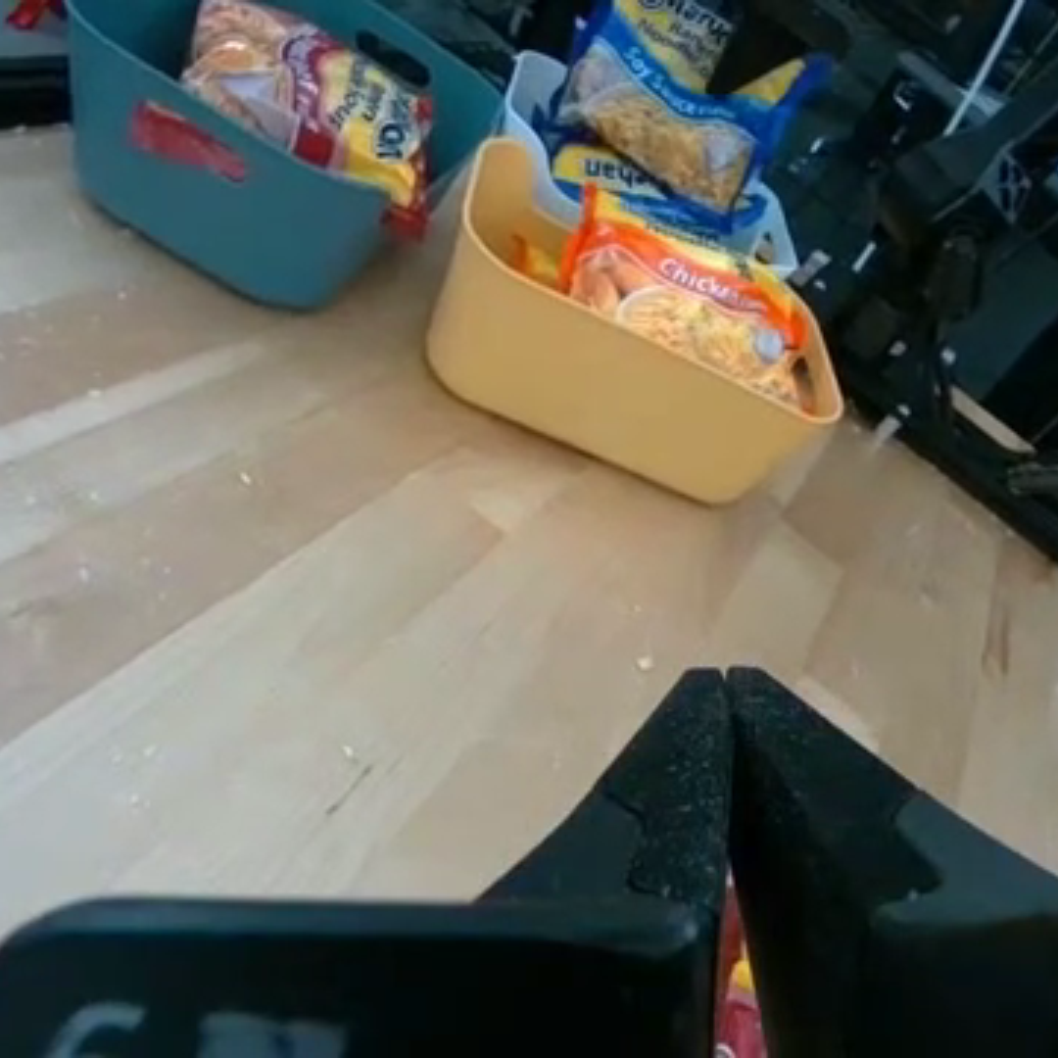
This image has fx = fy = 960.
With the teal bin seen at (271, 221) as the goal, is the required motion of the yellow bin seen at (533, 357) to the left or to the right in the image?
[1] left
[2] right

[1] left

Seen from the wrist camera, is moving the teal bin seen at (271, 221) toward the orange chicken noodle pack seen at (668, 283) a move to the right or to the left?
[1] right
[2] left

[1] right

